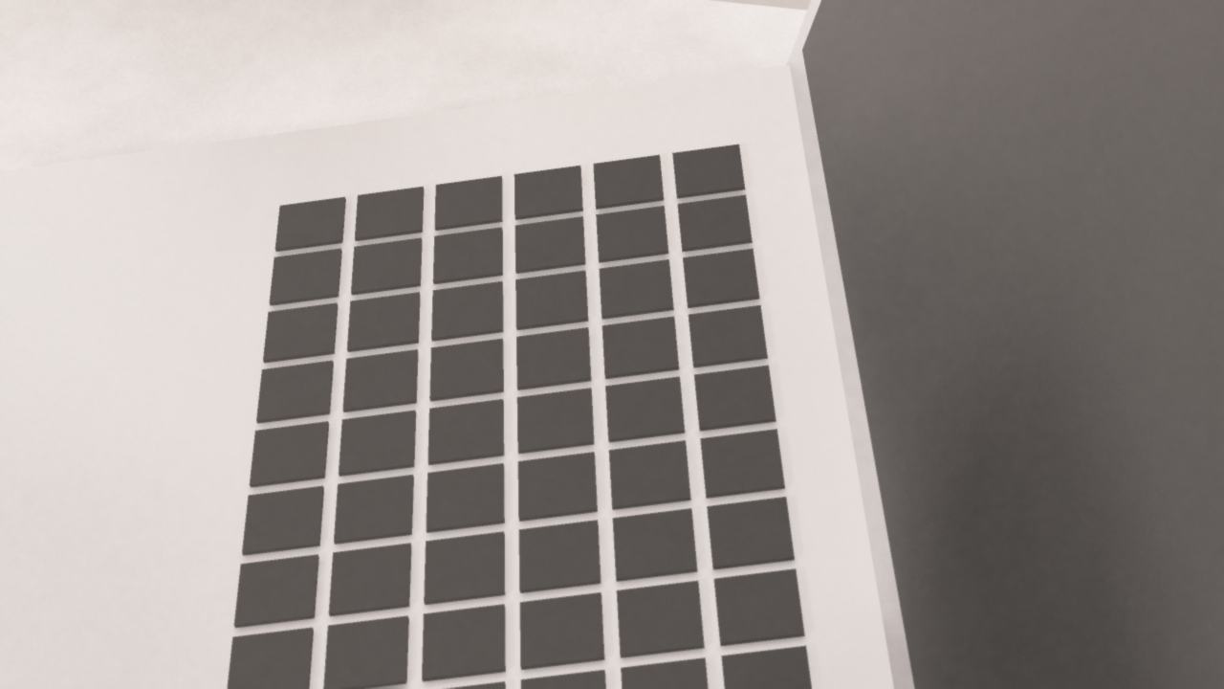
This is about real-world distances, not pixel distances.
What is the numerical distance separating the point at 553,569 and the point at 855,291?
88 millimetres

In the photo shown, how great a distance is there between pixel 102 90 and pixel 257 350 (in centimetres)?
13.8

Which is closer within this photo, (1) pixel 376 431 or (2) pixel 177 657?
(2) pixel 177 657

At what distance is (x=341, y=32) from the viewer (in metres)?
0.604

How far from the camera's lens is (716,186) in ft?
1.687

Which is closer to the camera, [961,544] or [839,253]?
[961,544]

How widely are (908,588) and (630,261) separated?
0.126 metres

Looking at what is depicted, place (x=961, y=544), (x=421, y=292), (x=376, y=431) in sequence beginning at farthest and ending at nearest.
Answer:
(x=421, y=292)
(x=376, y=431)
(x=961, y=544)

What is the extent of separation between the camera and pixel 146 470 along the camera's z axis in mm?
473

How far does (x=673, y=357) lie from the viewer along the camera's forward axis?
47.4cm

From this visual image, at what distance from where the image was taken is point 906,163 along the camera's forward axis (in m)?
0.444

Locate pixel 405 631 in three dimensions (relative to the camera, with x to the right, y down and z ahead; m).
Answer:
(-0.040, 0.055, 0.429)

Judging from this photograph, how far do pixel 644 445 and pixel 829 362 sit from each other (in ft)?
0.145

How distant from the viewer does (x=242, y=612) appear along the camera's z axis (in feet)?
1.438

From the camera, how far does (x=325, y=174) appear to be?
0.539 m

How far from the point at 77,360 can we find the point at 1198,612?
289mm

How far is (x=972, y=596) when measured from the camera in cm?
37.4

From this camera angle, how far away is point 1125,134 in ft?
1.126

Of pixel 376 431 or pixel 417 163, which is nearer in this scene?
pixel 376 431

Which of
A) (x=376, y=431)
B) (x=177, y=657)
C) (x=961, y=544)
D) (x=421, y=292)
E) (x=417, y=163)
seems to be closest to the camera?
(x=961, y=544)

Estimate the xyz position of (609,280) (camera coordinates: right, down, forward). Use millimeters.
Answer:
(-1, -14, 495)

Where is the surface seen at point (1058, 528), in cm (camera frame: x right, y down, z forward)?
(6.9, 2.9, 34.4)

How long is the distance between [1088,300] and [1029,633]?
2.09 inches
